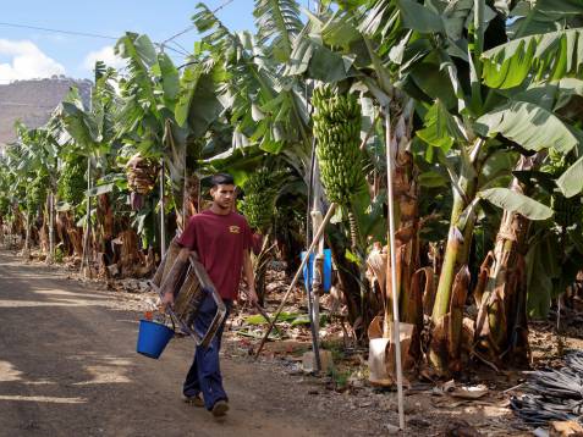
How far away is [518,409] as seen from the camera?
5.52 m

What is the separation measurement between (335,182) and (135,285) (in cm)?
1089

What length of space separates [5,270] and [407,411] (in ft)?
53.2

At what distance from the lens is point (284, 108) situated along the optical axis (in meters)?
7.35

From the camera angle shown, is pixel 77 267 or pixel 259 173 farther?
pixel 77 267

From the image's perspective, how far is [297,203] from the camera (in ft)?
37.4

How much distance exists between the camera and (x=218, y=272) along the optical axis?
5228 mm

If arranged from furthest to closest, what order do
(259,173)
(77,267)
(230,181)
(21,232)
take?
(21,232), (77,267), (259,173), (230,181)

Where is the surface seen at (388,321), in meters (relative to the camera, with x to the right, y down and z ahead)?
(1.03, 1.11, 6.56)

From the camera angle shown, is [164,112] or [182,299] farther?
[164,112]

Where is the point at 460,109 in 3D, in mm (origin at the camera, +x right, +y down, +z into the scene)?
(1688, -1099, 6191)

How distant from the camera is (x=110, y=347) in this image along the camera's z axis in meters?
7.74

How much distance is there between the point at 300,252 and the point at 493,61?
1118 centimetres

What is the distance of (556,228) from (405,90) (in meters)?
3.53

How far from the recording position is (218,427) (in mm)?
4932

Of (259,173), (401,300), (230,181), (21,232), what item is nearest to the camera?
(230,181)

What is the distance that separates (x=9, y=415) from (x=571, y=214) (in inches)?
257

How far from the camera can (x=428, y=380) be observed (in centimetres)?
655

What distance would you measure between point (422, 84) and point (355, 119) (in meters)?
0.94

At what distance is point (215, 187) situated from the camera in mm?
5304

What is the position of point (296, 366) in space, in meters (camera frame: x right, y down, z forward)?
(0.06, 1.78, 7.27)

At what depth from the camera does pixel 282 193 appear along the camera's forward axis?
1056 cm

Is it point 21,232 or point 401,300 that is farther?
point 21,232
